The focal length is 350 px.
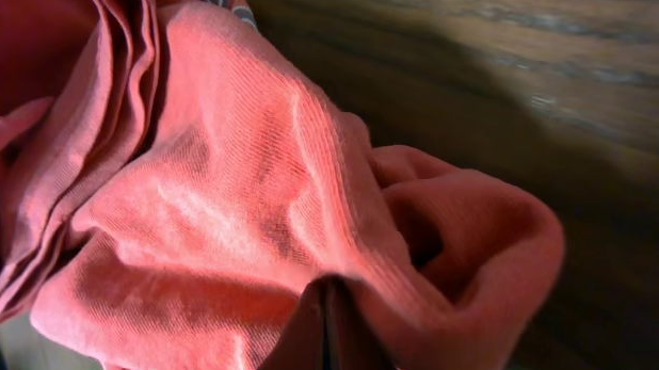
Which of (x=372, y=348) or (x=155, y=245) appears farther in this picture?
(x=155, y=245)

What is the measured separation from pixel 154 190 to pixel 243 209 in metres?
0.041

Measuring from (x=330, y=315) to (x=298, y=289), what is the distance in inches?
1.15

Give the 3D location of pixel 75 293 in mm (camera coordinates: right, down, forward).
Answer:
(-98, 42, 131)

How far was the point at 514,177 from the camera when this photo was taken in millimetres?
76

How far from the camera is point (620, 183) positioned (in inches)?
2.47

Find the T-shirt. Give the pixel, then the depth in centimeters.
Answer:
[222, 206], 11.0 centimeters

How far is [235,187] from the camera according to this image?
107mm

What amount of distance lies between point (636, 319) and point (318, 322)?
59 mm

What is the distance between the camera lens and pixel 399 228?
0.090 metres

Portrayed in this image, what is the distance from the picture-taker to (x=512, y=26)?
0.229 ft

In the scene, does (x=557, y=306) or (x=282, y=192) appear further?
(x=282, y=192)

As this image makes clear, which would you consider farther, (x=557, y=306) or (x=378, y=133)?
(x=378, y=133)

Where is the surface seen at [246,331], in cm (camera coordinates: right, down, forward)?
(-2.6, 4.6, 10.8)

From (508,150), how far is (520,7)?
29 millimetres

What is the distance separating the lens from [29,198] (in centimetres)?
14.6

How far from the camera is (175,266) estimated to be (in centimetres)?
12.6

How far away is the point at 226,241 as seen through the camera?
0.112 m
